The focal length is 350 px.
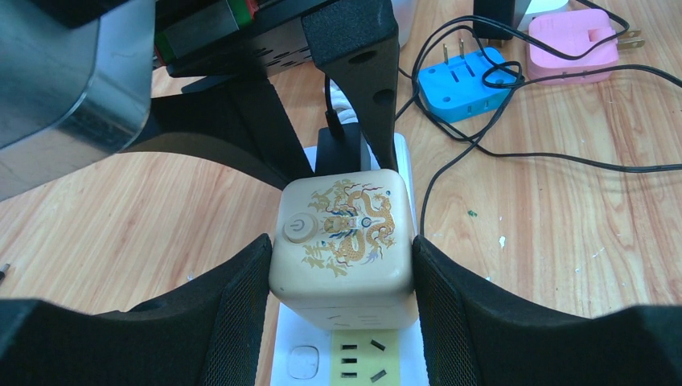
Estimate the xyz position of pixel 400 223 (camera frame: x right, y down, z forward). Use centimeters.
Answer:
(2.1, 1.0, 13.4)

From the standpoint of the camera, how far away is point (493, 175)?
0.233m

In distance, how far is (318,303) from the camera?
13.3 cm

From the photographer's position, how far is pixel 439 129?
267mm

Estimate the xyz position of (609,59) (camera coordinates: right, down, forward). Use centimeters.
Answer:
(18.3, -9.6, 24.0)

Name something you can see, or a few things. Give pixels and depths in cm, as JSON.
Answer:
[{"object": "blue adapter", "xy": [466, 80], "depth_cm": 26.4}, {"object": "pink adapter", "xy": [571, 48], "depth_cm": 25.2}, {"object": "cream cube adapter", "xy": [342, 241], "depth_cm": 13.5}]

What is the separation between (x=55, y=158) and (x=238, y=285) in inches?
2.15

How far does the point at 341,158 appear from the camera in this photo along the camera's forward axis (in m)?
0.191

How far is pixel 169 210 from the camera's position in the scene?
30.4cm

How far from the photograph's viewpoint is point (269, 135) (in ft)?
0.493

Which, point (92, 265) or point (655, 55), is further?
point (92, 265)

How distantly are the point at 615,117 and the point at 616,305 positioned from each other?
0.423ft

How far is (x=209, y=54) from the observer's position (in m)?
0.088

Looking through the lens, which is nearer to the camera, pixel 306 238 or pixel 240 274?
pixel 240 274

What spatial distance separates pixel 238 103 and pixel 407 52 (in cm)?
23.7

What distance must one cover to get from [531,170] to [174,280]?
0.267 metres

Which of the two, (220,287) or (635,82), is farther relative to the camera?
(635,82)

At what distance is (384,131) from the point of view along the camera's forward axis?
0.465 ft
